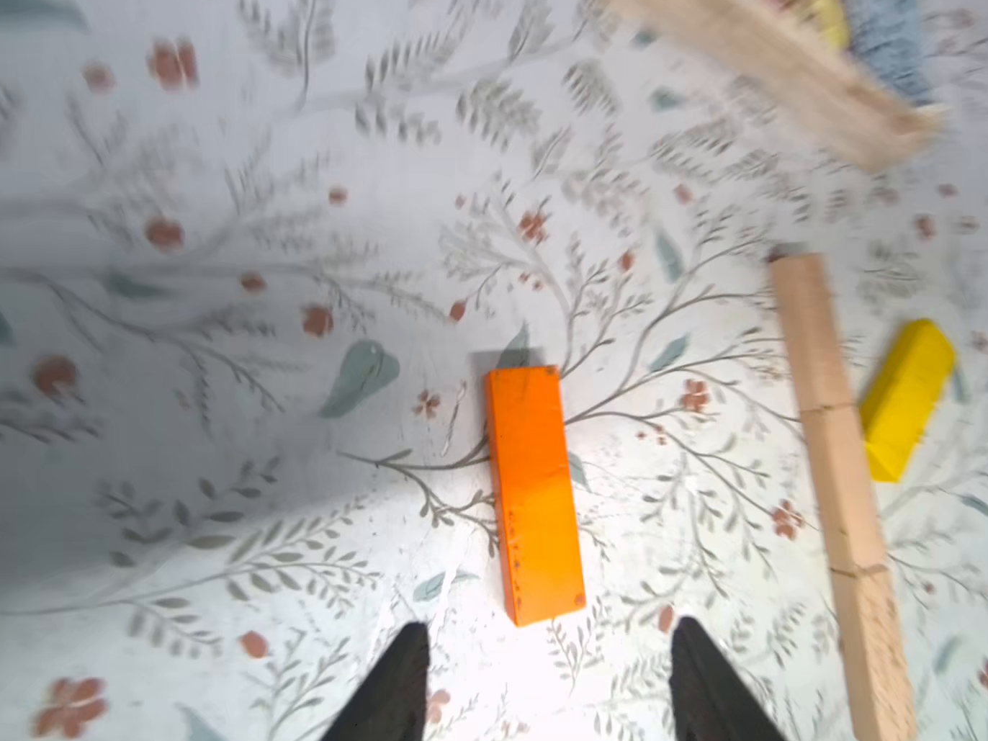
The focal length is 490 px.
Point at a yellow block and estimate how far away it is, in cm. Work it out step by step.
Pixel: (895, 411)
Edge pixels: (872, 385), (930, 414)
Apparent span = √((930 - 872)² + (414 - 385)²) = 65 px
Physical span ≈ 3.4 cm
Depth = focal length · physical span / apparent span = 490 · 3.4 / 65 = 25.6 cm
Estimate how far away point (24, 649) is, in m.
0.14
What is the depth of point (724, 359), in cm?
23.9
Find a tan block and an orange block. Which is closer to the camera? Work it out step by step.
Tan block: at (866, 609), depth ≈ 22.9 cm
Orange block: at (540, 543), depth ≈ 17.8 cm
Depths: 17.8 < 22.9
Closer: orange block
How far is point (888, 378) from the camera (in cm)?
26.2
